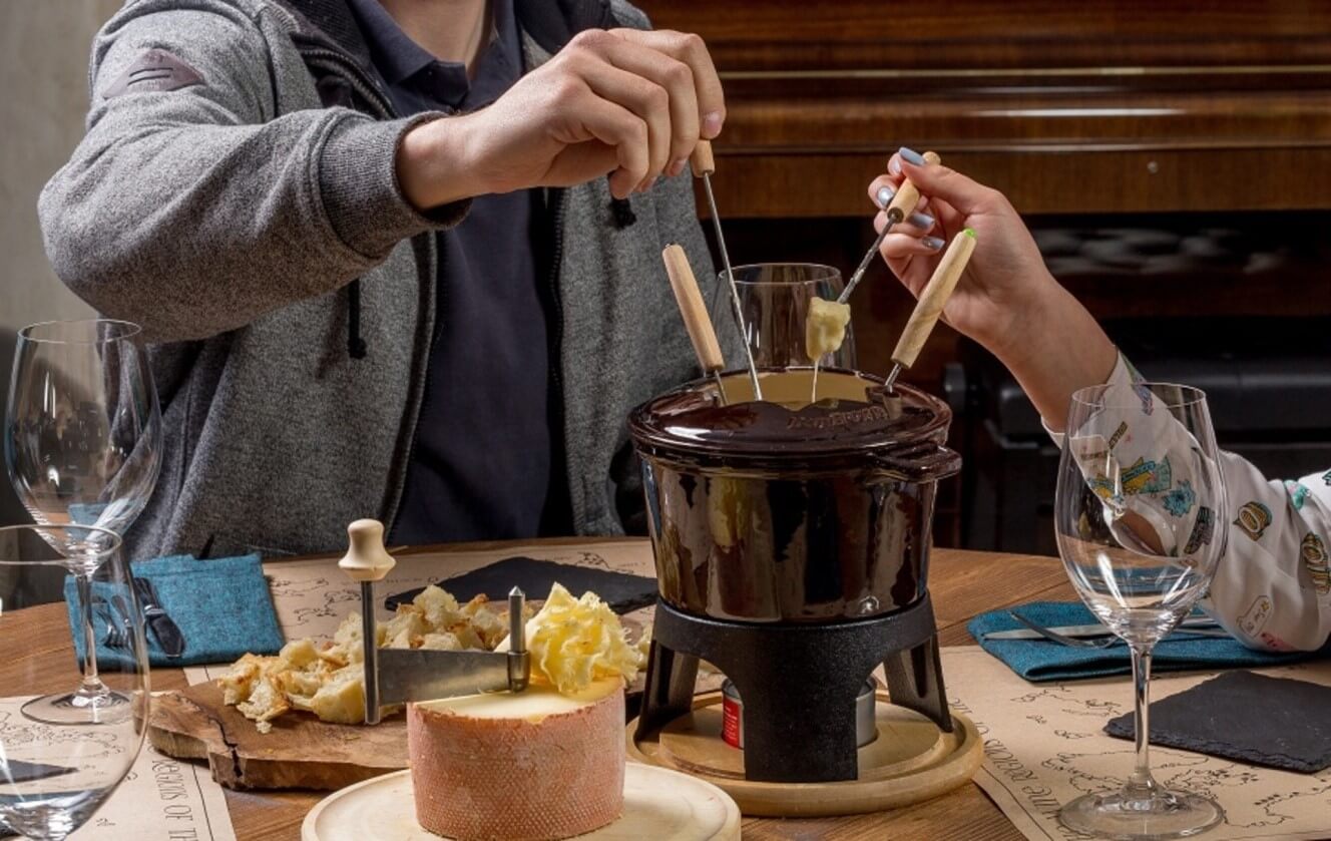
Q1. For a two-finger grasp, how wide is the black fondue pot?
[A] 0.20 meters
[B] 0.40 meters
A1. [A]

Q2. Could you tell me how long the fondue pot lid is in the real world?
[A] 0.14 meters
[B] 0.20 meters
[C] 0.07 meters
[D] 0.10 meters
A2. [B]

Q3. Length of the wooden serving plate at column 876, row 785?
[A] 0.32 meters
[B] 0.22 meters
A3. [B]

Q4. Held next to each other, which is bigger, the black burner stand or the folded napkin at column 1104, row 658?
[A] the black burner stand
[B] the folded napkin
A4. [B]

